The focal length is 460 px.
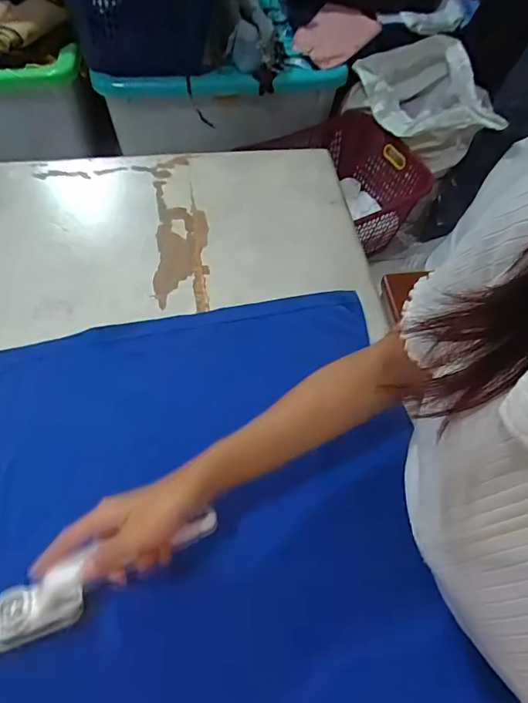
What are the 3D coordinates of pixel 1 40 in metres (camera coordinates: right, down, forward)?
(-0.722, -0.856, 1.274)

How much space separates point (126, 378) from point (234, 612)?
26.7 centimetres

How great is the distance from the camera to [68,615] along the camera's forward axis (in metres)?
0.373

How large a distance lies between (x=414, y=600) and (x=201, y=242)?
462 mm

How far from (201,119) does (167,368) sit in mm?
1178

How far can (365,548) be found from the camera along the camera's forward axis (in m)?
0.456

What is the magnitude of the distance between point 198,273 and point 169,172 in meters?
0.183

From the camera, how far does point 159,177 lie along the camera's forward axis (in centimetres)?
65.1

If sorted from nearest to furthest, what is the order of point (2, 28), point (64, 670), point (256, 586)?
point (64, 670) → point (256, 586) → point (2, 28)

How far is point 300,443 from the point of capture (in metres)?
0.392

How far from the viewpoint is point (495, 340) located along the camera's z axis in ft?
0.817

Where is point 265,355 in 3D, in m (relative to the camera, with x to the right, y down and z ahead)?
(0.001, 0.005, 0.554)

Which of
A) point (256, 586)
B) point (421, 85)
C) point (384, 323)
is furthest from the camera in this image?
point (421, 85)

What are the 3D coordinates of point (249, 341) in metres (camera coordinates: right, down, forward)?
(-0.017, -0.012, 0.545)

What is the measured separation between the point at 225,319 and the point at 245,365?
0.200ft

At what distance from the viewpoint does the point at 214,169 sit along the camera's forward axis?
0.639 meters

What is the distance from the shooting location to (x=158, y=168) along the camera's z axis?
0.659 metres

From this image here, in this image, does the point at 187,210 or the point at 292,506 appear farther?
the point at 187,210

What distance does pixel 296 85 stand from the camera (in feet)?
4.821

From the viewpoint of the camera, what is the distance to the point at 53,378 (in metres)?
0.511

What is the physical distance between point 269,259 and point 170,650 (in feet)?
1.424

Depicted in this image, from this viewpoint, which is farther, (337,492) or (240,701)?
(337,492)
